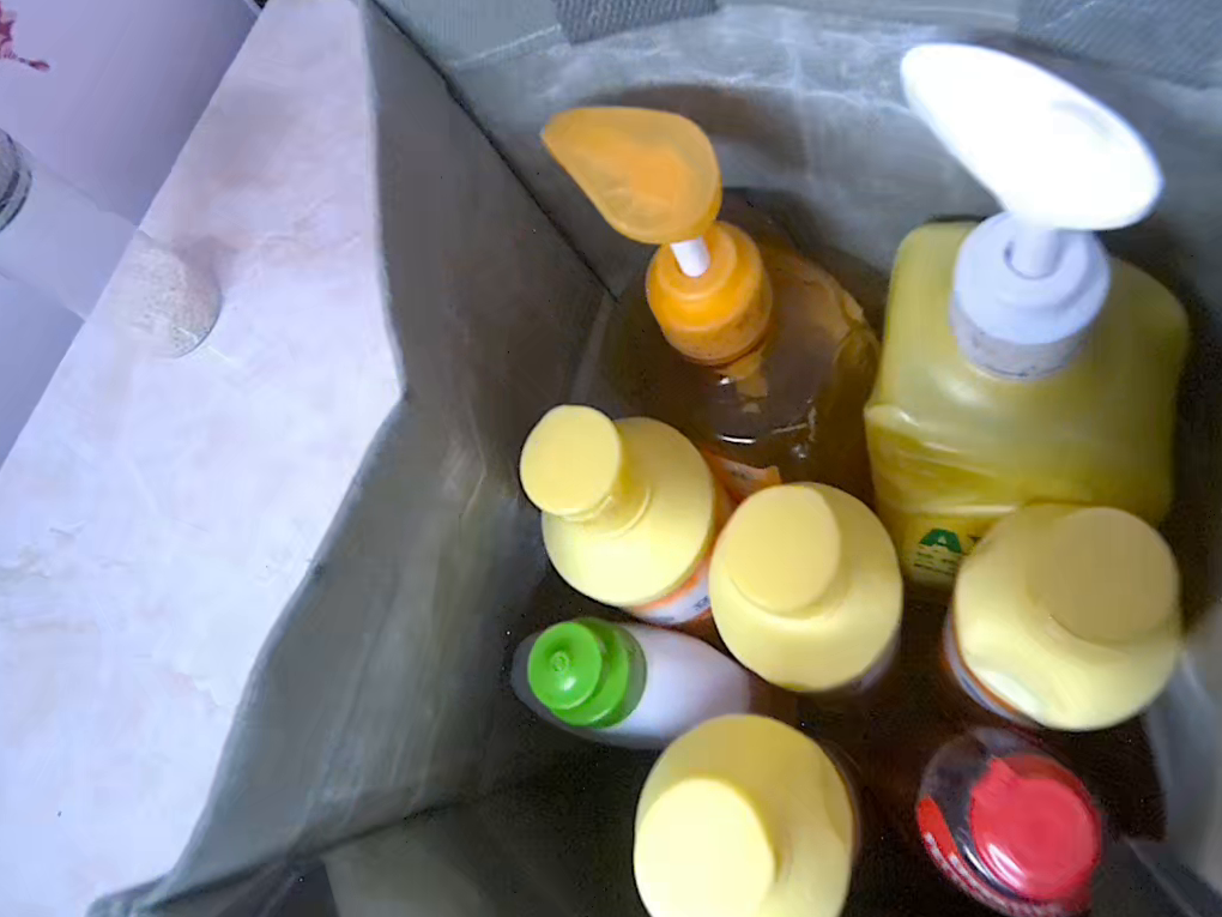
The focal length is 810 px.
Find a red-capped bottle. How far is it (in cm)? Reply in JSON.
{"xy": [1009, 836], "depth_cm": 19.1}
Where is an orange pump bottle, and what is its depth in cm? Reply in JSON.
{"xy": [703, 313], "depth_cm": 23.0}
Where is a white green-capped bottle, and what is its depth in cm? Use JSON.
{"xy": [593, 680], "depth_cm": 22.6}
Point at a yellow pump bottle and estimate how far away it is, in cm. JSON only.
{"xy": [1028, 397], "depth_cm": 20.3}
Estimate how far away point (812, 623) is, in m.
0.205
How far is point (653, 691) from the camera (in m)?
0.251
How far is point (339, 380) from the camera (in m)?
0.525
